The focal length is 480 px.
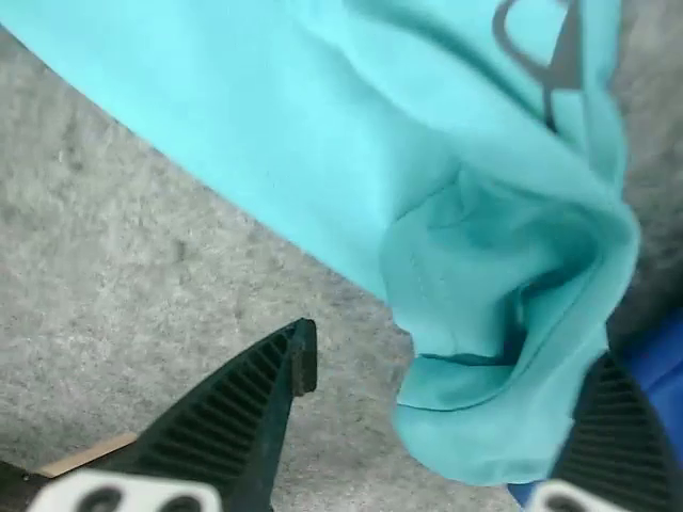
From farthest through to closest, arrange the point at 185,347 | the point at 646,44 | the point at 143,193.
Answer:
the point at 185,347 > the point at 143,193 > the point at 646,44

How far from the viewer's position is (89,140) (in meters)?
0.16

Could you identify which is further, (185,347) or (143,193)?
(185,347)

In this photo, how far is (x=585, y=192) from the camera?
130 mm

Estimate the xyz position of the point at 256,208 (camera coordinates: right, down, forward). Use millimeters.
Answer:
(-34, -17, 169)

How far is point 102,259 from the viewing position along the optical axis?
18.1cm

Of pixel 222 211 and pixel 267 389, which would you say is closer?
pixel 267 389

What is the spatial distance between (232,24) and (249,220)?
0.06m

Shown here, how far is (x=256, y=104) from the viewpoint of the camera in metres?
0.15

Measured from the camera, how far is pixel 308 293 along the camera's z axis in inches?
7.36

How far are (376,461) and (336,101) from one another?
164 mm

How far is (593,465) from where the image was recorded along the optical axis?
3.18 inches

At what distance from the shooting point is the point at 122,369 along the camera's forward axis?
204mm

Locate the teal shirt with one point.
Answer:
(471,214)

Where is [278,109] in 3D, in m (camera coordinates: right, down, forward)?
(-0.023, -0.045, 0.147)

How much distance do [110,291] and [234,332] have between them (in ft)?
0.16

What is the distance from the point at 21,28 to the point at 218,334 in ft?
0.40

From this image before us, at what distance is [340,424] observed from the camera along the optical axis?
215 mm
